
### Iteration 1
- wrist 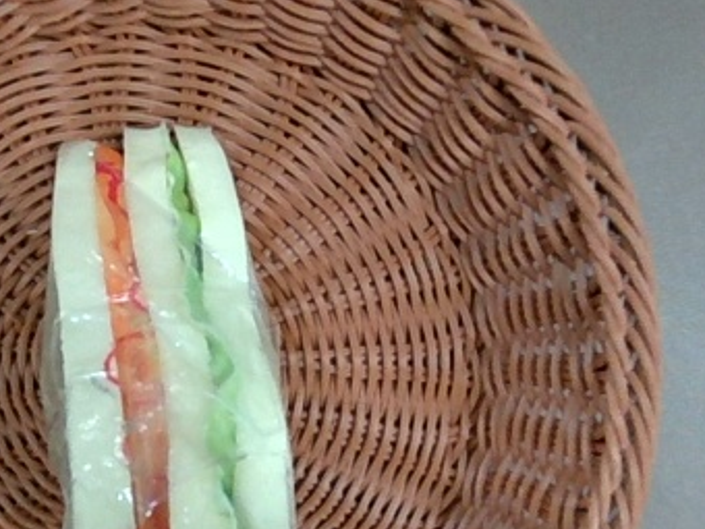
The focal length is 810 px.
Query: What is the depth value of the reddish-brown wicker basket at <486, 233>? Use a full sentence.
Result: The reddish-brown wicker basket at <486, 233> sits 251 mm from the camera.
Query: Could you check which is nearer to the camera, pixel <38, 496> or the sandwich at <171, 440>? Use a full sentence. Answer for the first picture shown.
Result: Of the two, pixel <38, 496> and the sandwich at <171, 440>, the one nearest the camera is the sandwich at <171, 440>.

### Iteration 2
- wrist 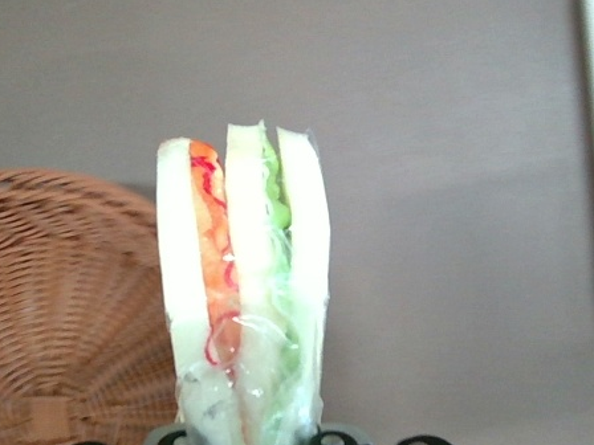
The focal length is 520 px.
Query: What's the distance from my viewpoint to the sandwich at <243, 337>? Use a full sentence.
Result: The z-distance from the camera to the sandwich at <243, 337> is 125 mm.
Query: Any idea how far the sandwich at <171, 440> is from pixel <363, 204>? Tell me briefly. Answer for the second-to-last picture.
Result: The sandwich at <171, 440> and pixel <363, 204> are 114 mm apart.

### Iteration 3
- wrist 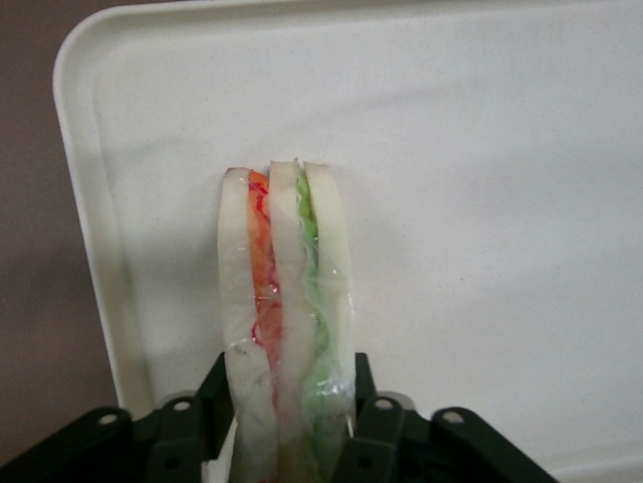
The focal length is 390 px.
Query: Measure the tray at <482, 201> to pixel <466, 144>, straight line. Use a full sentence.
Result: Taking depth into account, the tray at <482, 201> and pixel <466, 144> are 30 mm apart.
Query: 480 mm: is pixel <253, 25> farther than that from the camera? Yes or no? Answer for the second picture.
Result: No.
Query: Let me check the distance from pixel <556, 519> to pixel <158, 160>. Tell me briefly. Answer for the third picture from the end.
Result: From pixel <556, 519> to pixel <158, 160> it is 150 mm.
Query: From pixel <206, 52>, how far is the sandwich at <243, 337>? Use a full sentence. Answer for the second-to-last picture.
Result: The segment joining pixel <206, 52> and the sandwich at <243, 337> has a length of 244 mm.
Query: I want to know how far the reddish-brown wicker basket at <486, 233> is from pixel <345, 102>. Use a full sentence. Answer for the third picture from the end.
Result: The reddish-brown wicker basket at <486, 233> and pixel <345, 102> sit about 59 mm from each other.
